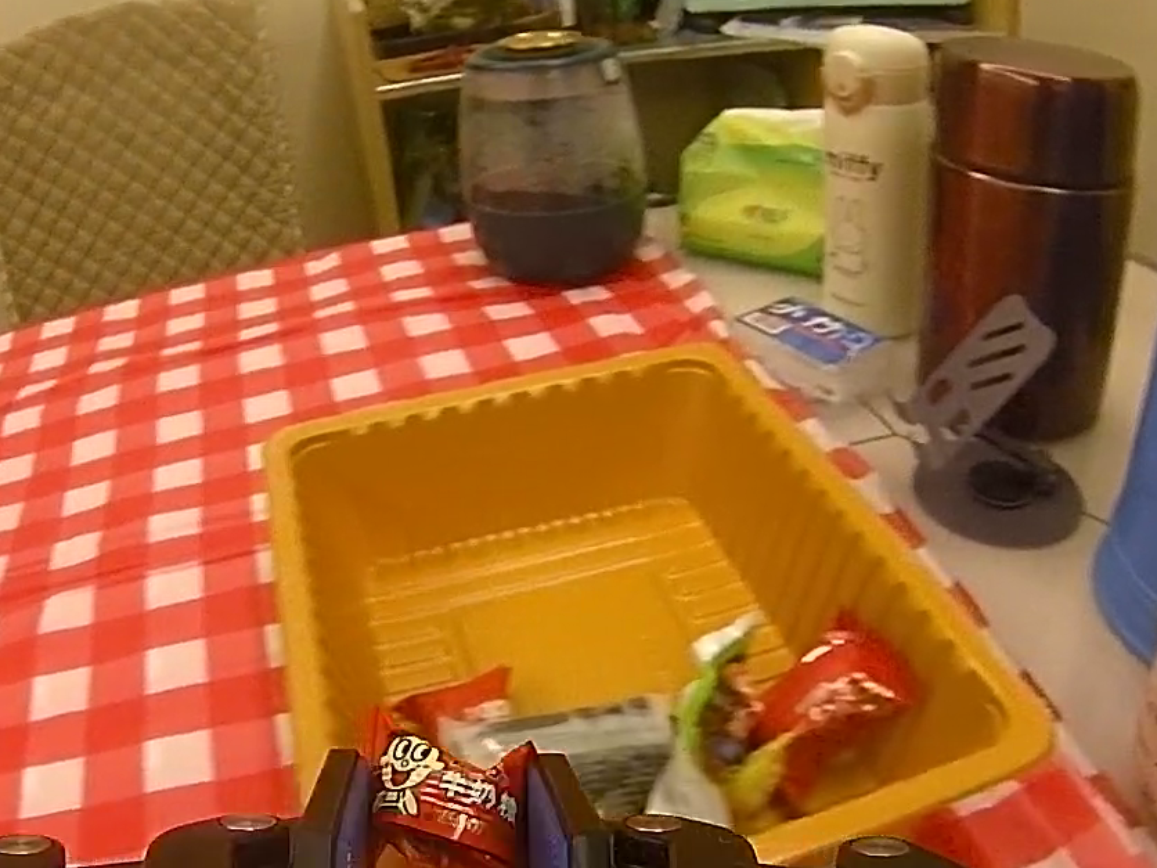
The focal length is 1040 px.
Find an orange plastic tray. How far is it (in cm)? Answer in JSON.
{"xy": [559, 530], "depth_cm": 47.7}
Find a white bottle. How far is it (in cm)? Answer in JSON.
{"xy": [875, 68], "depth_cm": 49.9}
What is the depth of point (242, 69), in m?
1.242
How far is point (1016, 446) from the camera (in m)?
0.449
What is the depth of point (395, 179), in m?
1.207
